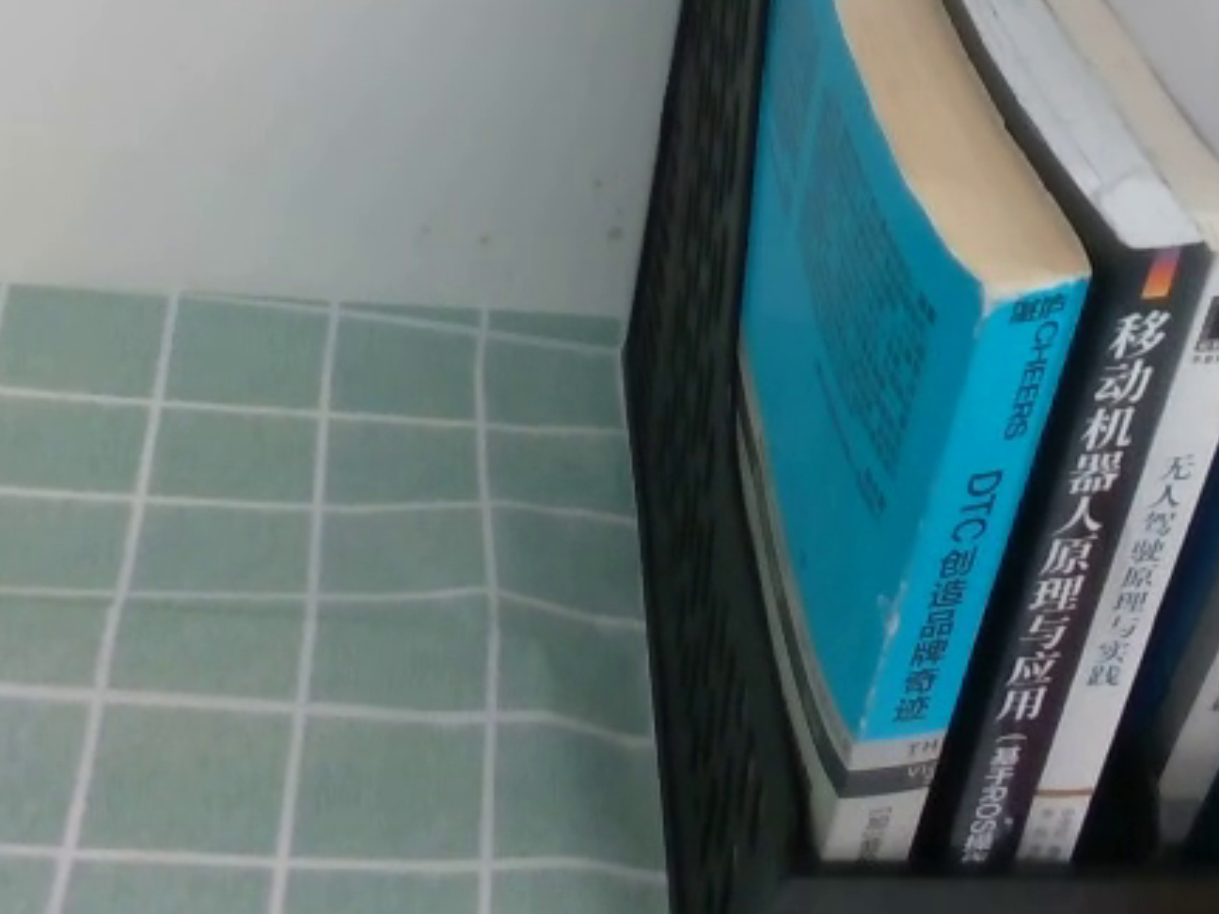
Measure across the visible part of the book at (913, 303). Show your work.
Actual size ≈ 17.8 cm
Endpoints: (862, 859), (941, 2)
Apparent size = √((941 − 862)² + (859 − 2)²) = 861 px
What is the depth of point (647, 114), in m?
0.590
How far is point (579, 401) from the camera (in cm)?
61.8
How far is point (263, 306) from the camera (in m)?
0.607
